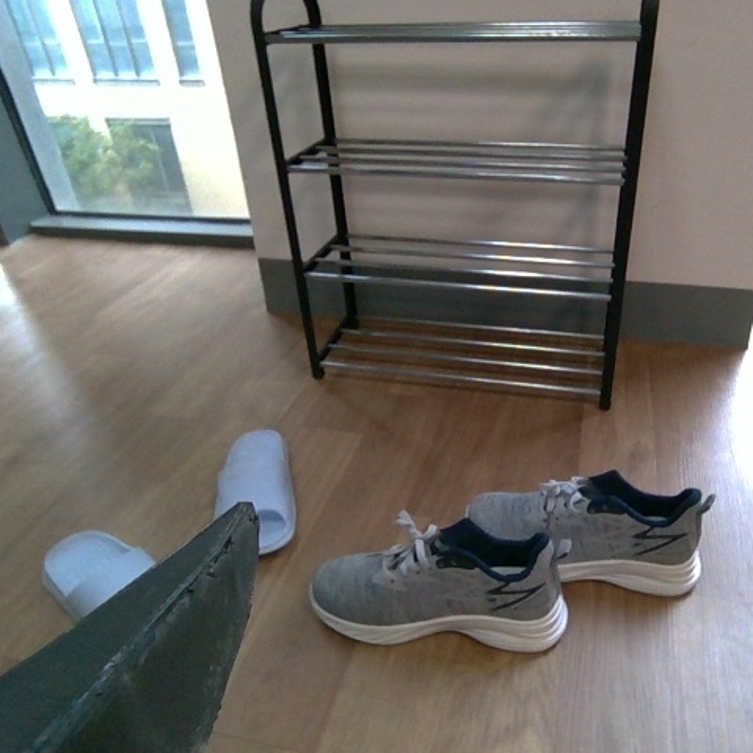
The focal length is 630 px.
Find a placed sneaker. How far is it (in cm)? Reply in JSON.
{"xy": [468, 581], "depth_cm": 60.6}
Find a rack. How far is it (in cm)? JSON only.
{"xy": [557, 361], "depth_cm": 111.6}
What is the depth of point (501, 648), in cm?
63.3
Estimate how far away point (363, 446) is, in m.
0.92
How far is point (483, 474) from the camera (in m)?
0.86
